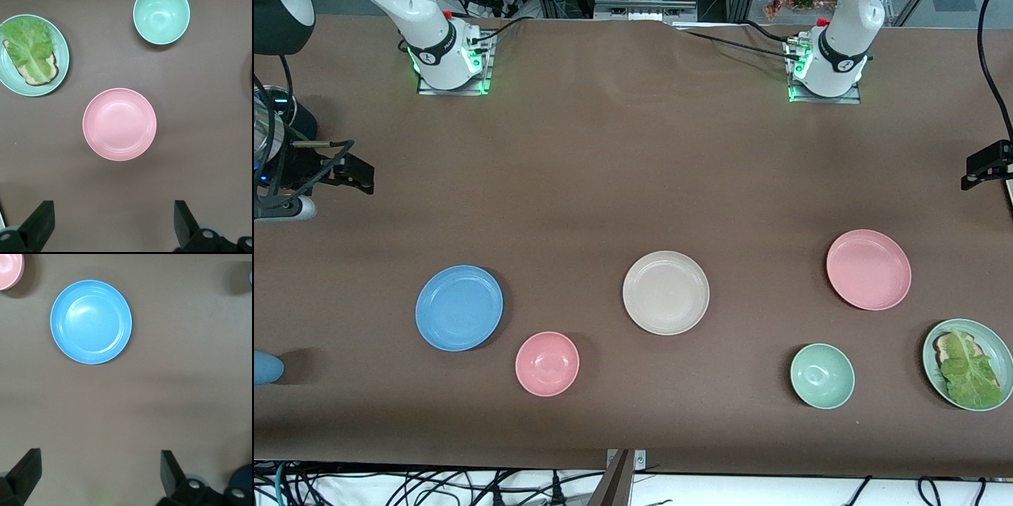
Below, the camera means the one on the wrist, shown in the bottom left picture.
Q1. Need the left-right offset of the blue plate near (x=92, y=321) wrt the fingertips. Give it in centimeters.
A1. left 4.7 cm

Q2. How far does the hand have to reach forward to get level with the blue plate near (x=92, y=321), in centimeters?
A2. 37.3 cm

